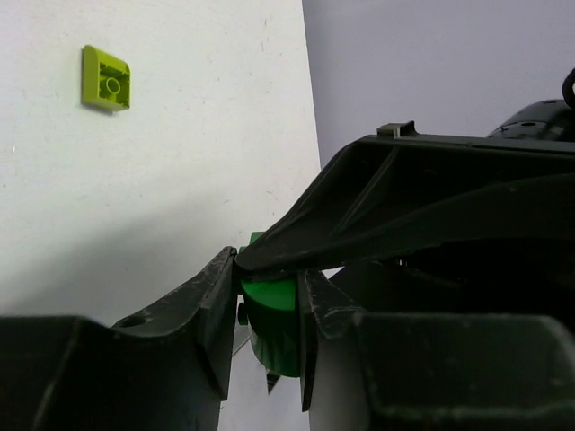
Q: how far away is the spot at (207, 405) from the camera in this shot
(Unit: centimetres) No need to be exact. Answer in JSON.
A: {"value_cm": 11}
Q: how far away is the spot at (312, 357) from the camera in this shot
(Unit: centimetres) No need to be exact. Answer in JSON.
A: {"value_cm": 8}
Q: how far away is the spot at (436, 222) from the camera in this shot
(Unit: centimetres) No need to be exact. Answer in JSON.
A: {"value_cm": 11}
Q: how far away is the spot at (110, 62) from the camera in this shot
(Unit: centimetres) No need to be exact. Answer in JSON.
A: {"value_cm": 30}
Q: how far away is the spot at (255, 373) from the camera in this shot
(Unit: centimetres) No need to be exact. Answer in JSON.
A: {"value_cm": 54}
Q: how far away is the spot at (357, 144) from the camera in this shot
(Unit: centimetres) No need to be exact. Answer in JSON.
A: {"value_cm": 15}
